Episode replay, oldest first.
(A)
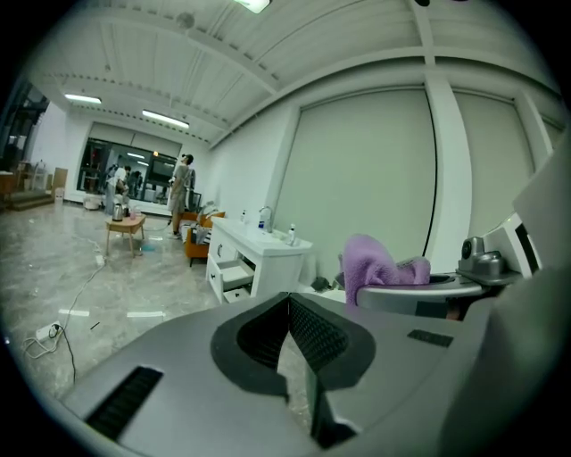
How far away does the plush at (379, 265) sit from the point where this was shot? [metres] 0.11
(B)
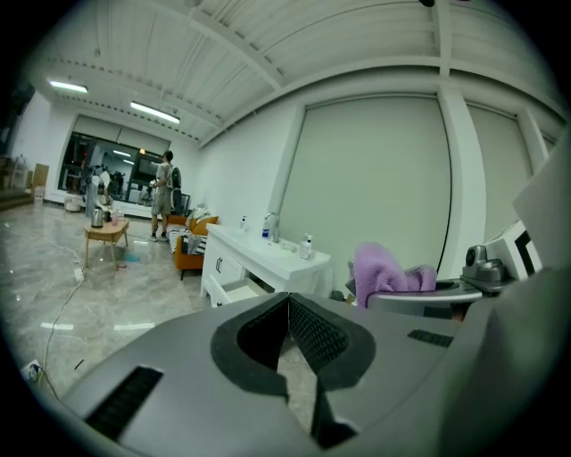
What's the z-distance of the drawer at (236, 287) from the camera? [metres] 0.77
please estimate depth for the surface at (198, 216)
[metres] 2.14
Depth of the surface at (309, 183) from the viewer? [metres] 1.34
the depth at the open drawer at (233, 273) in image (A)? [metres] 0.90
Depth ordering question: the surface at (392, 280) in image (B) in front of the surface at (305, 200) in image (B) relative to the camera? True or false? true
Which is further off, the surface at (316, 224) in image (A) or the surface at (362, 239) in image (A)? surface at (316, 224) in image (A)
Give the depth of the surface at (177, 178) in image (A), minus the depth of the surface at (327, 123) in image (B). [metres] 0.86
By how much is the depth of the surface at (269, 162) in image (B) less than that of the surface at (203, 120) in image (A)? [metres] 0.82
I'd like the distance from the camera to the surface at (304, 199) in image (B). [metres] 1.35
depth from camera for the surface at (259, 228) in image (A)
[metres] 1.42
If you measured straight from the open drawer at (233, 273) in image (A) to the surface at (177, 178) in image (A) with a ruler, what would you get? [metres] 2.56
